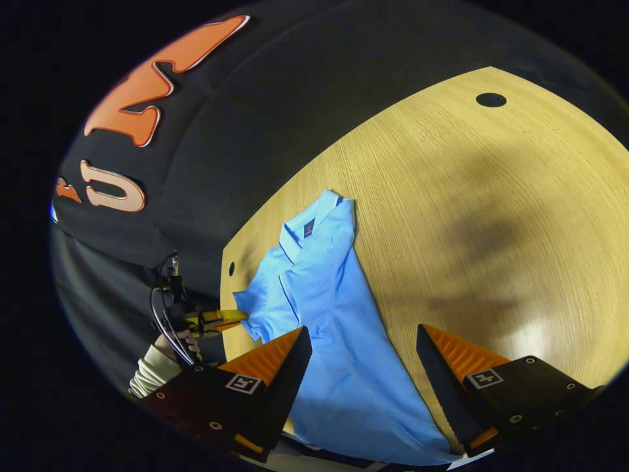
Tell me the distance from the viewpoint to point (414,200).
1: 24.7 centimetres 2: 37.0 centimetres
1
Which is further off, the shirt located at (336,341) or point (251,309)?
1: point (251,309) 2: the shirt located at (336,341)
1
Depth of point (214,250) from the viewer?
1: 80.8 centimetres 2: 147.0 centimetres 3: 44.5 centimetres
1
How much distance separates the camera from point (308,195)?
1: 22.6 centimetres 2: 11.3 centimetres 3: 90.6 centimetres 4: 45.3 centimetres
4
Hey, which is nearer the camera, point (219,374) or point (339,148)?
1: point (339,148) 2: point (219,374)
2
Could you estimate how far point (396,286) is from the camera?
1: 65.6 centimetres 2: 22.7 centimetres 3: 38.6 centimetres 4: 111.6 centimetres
2
